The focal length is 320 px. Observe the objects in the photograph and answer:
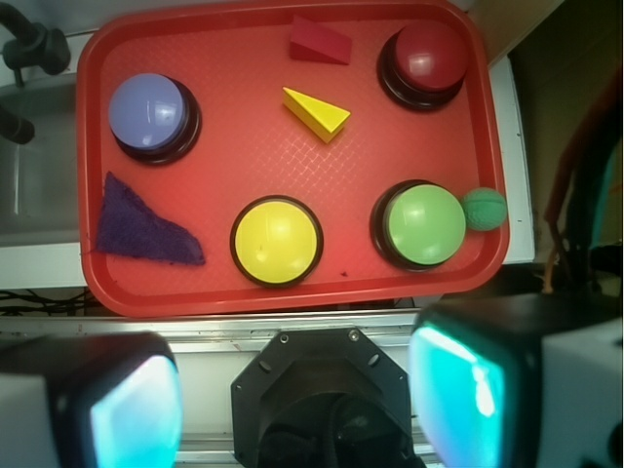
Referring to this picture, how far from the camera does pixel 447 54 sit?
0.948 ft

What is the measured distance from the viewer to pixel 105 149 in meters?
0.319

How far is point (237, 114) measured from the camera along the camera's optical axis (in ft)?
1.046

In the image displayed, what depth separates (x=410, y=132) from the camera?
320mm

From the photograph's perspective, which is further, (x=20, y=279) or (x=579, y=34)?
(x=20, y=279)

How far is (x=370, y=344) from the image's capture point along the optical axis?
0.284 m

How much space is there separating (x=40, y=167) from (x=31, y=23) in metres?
0.149

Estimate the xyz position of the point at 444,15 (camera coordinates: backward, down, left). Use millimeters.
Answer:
(-315, -233, -154)

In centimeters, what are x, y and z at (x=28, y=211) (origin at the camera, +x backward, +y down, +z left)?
(-32.9, -3.0, 29.1)

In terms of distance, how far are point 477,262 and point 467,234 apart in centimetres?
3.0

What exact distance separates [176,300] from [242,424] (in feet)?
0.418

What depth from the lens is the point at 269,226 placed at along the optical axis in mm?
283

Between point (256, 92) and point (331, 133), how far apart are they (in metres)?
0.093

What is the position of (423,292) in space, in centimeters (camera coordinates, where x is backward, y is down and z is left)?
(-30.6, 5.1, -12.2)

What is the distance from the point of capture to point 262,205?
0.285 m

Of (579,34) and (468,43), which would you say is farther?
(468,43)

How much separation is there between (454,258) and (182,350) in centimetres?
27.8

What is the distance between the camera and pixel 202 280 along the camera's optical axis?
1.025ft

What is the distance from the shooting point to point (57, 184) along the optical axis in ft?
1.086

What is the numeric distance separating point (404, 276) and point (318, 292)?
0.087 metres
